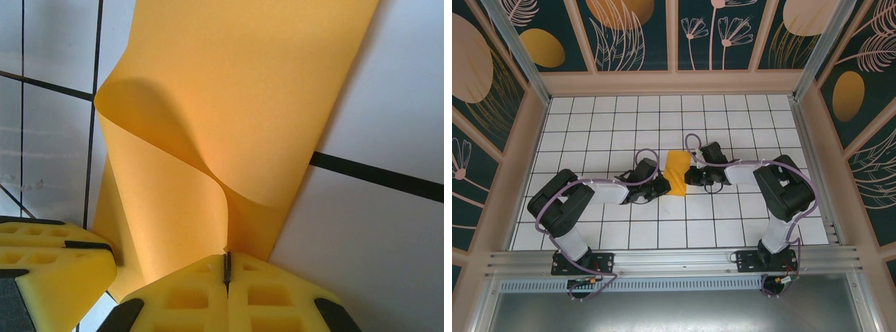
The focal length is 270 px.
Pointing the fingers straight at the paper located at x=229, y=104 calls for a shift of 0.000 meters to the right and 0.051 meters up.
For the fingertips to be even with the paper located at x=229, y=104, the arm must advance 0.021 meters.
